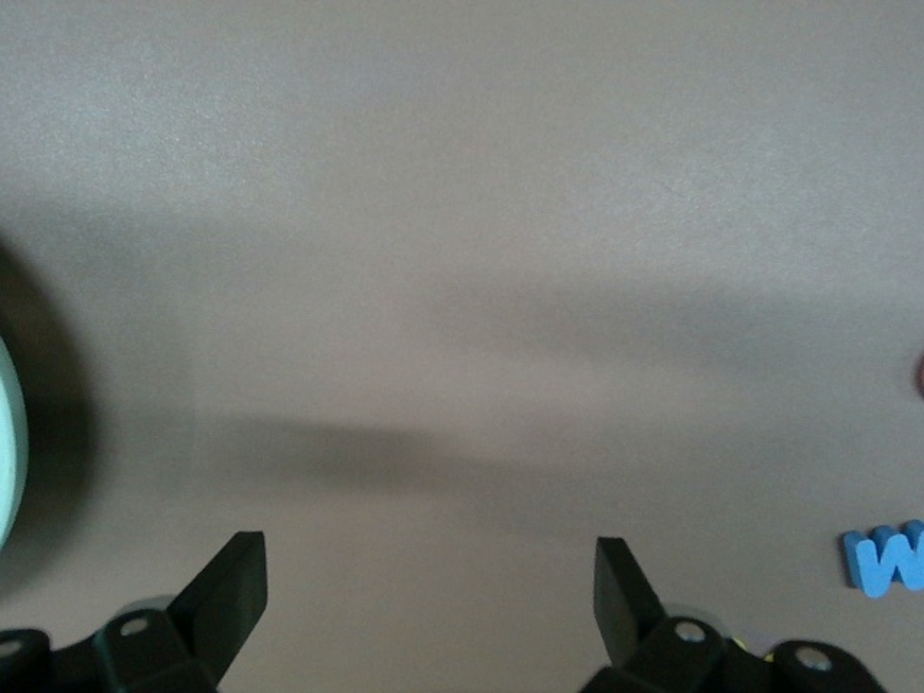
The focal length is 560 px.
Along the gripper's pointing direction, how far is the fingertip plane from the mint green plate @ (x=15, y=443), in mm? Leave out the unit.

34

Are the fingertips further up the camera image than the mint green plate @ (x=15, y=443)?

no

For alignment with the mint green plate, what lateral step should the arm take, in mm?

left by 150

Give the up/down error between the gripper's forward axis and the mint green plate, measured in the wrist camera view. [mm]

up by 27

